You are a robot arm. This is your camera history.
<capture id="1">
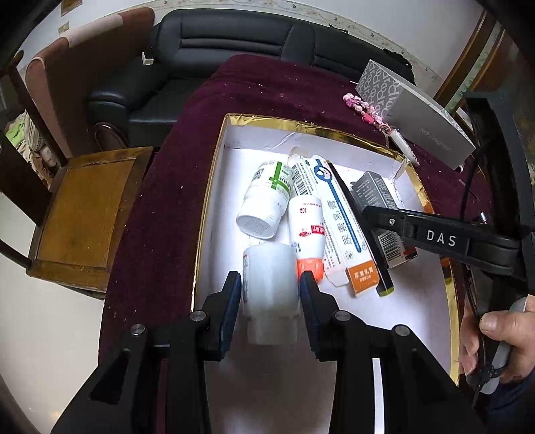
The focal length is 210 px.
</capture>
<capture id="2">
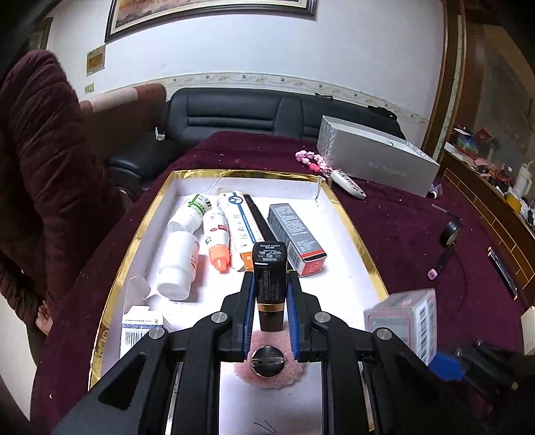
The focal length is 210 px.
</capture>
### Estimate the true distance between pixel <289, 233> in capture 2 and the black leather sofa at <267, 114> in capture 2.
1258mm

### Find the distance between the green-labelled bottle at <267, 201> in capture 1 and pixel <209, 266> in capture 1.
Just about 61mm.

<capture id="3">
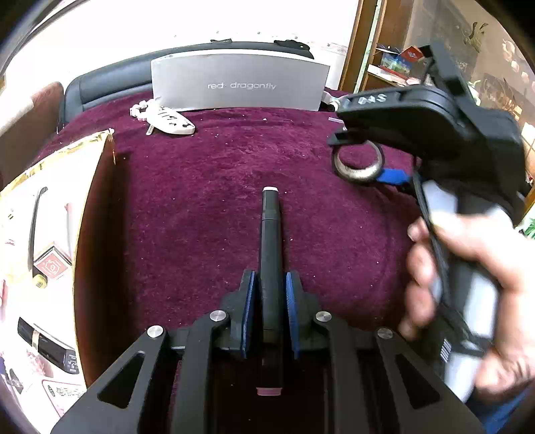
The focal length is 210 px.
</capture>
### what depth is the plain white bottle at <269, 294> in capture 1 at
Somewhere near 106mm.

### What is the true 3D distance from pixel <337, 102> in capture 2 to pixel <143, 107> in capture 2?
Close to 1415mm.

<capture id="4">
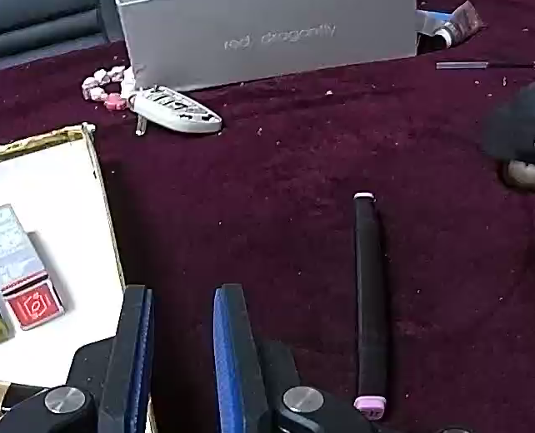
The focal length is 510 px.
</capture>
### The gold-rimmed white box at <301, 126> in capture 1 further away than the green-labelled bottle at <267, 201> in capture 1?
yes

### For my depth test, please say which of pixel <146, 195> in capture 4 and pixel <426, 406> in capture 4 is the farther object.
My answer is pixel <146, 195> in capture 4.

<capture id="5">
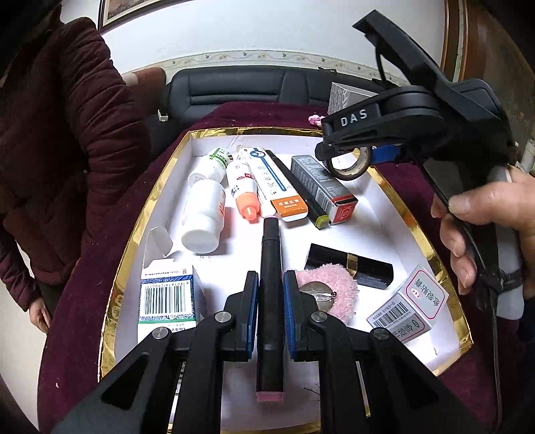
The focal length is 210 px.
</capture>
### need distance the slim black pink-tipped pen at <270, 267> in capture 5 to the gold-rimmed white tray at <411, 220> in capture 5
I get 136mm.

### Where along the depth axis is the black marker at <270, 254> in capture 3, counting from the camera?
About 131mm from the camera.

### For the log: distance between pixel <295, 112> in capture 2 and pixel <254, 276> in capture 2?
It comes to 1375mm.

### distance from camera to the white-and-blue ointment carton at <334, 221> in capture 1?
It's roughly 161mm from the lens.

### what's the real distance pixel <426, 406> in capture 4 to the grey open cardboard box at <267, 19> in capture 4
About 363mm apart.

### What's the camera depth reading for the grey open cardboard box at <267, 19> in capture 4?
It's 446mm away.

